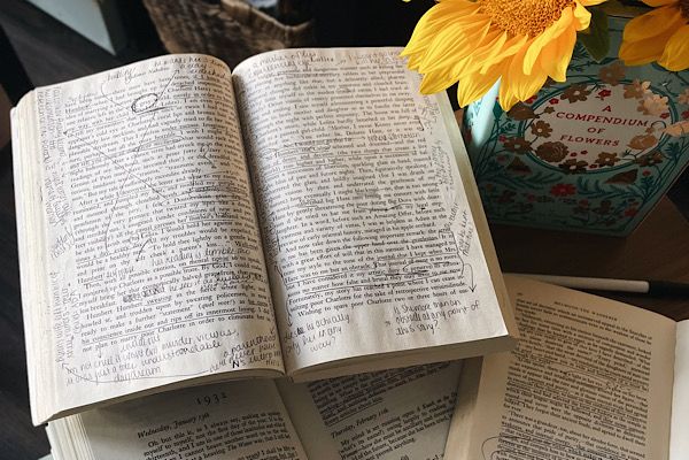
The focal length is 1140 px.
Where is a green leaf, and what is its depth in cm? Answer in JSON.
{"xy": [596, 36], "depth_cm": 57.9}
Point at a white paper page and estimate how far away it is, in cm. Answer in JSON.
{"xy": [147, 231], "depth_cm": 63.2}
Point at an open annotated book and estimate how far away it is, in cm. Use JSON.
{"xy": [247, 228], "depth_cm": 64.7}
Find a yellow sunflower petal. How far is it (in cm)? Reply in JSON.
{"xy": [454, 45], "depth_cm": 59.6}
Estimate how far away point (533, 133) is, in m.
0.663
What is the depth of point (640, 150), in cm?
66.2
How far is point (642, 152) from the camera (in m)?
0.664
